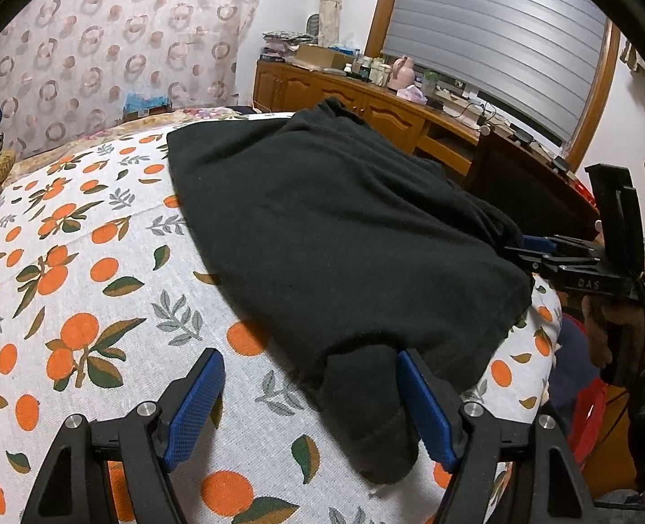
> Identify the one closer to the camera: the black garment located at 339,251 or the sideboard located at 389,111.
the black garment
> checking depth order, the surface at 334,73 or the orange-print sheet located at 68,296 nearer the camera?
the orange-print sheet located at 68,296
> How far does the surface at 279,233 lie from the point of view of this shot? No need to be exact.
17cm
> Depth to the surface at 175,295, please. No need to be exact.
14cm
